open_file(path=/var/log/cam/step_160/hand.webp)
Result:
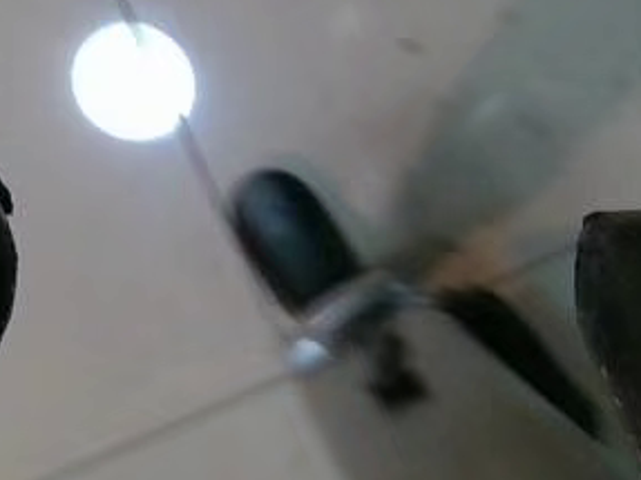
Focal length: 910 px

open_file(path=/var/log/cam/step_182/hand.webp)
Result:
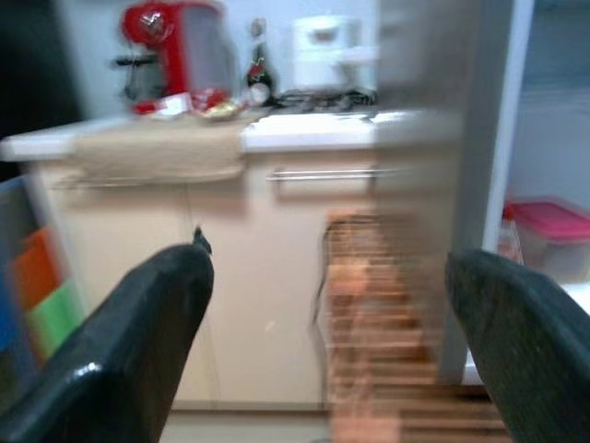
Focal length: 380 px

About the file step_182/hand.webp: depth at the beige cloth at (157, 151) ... 677 mm
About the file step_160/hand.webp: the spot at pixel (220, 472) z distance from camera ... 691 mm
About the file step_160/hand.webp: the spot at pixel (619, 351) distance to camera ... 98 mm
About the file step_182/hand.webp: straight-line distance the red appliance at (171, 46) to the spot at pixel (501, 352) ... 1012 mm
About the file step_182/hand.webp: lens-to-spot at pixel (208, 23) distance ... 961 mm
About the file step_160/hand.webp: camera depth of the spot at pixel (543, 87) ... 663 mm
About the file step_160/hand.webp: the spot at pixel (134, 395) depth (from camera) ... 682 mm
